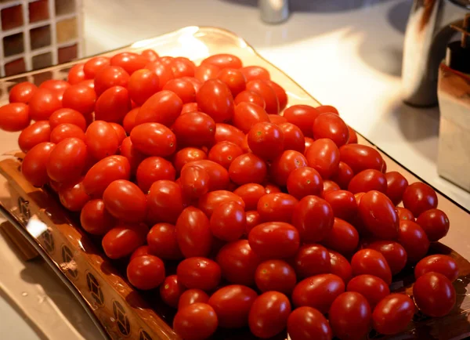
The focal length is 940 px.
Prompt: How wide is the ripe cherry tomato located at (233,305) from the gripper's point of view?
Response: 0.024m

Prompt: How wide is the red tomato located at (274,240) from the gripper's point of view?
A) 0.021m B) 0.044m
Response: A

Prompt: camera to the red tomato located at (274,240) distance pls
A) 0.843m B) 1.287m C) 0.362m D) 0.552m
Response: D

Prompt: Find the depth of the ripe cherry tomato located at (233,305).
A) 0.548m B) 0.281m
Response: A

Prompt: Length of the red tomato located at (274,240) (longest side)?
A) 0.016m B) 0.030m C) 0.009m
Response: B

